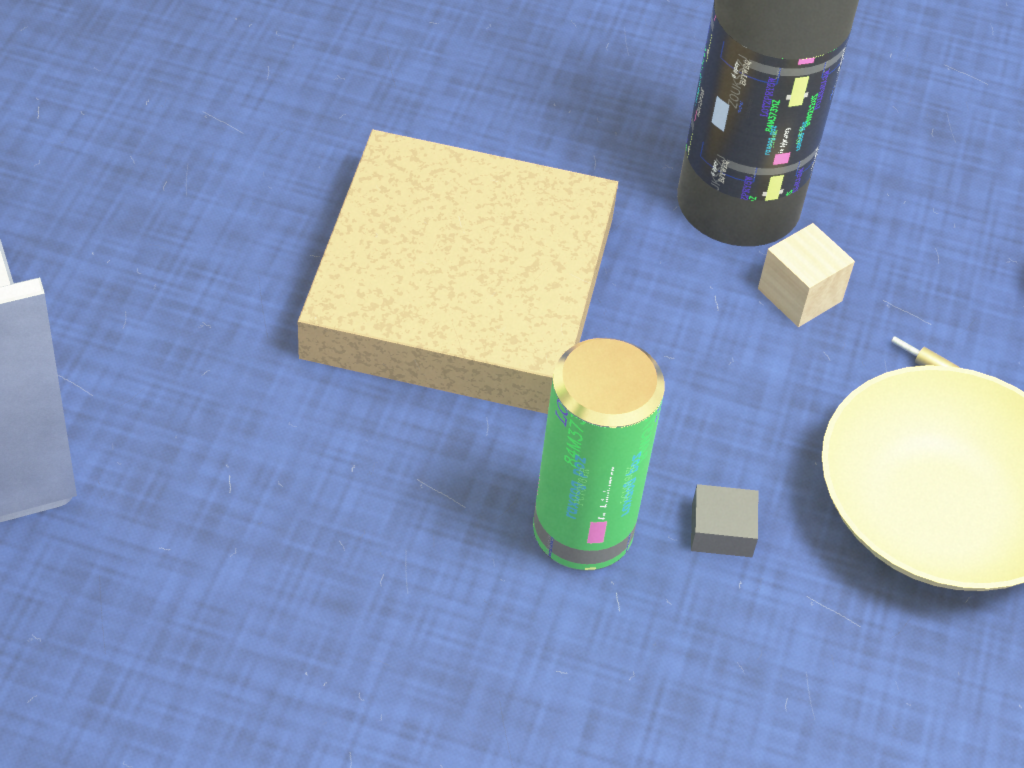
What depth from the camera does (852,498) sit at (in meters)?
1.029

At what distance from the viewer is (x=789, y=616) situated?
996mm

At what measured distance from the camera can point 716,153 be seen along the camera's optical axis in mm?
1103

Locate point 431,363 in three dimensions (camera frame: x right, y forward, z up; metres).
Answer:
(-0.044, 1.053, 0.011)

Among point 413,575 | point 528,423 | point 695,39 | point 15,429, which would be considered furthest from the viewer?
point 695,39

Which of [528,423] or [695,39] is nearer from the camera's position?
[528,423]

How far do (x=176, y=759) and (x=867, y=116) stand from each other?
60.0 centimetres

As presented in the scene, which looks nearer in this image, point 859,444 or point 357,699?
point 357,699

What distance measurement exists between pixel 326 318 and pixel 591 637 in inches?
8.96

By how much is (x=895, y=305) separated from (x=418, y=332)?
0.940ft

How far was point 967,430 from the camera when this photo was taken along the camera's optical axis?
106.2cm

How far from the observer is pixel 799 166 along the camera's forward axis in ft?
3.632

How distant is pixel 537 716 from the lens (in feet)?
3.123

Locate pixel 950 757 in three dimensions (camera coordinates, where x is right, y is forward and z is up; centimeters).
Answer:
(21.6, 95.3, -18.4)

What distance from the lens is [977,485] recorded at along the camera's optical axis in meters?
1.050

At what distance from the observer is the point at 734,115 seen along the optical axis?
3.523 ft

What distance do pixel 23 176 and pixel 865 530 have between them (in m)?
0.531
